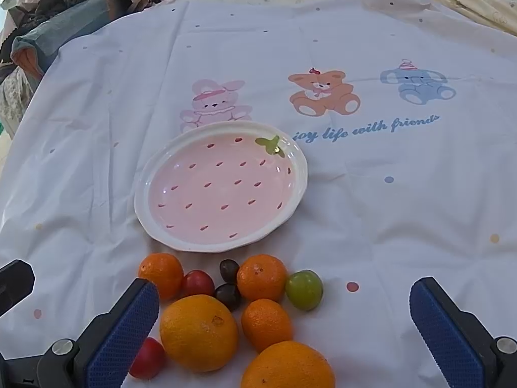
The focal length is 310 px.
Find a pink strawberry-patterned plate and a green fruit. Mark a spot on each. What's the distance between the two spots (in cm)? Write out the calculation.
Pink strawberry-patterned plate: at (221, 188), depth: about 36.1 cm
Green fruit: at (304, 289), depth: about 23.8 cm
Gap across the image: about 12.1 cm
Depth gap = 36.1 - 23.8 = 12.3 cm
Total distance = sqrt(gap across the image^2 + depth gap^2) = sqrt(12.1^2 + 12.3^2) = 17.3 cm
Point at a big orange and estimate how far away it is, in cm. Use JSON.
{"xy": [288, 385], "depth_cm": 16.1}
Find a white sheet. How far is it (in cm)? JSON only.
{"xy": [448, 211], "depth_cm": 28.7}
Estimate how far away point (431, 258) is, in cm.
26.0
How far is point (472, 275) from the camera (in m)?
0.236
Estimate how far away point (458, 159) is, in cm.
33.2
